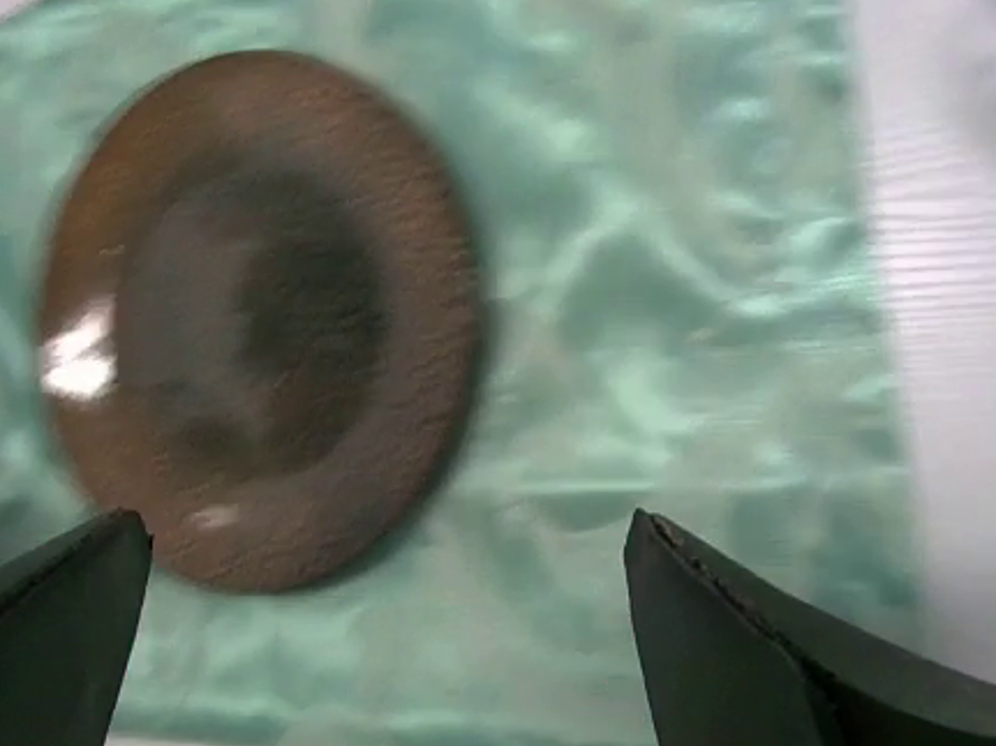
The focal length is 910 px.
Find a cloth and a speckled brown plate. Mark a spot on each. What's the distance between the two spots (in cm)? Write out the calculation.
Cloth: at (611, 38), depth ~ 34.9 cm
Speckled brown plate: at (262, 310), depth ~ 42.2 cm
Offset in the image plane ~ 17.6 cm
Depth offset = 42.2 - 34.9 = 7.3 cm
Total distance = sqrt(offset in the image plane**2 + depth offset**2) = sqrt(17.6**2 + 7.3**2) = 19.1 cm
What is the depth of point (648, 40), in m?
0.34
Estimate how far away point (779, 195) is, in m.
0.33
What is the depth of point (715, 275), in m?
0.34
